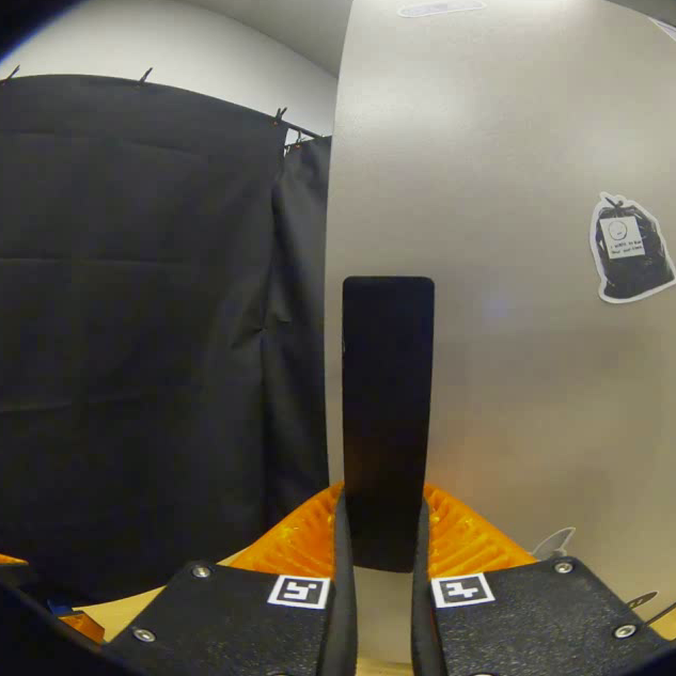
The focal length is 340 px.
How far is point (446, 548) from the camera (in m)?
0.083
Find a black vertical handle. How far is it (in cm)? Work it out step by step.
Pixel: (386, 302)
Opposite edges: (343, 423), (427, 423)
Size in the image = 427 - 343 = 84 px
True size ≈ 2.9 cm
Depth = focal length × true size / size in the image = 340 × 2.9 / 84 = 11.7 cm
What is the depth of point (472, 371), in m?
0.160
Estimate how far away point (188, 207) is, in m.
0.647
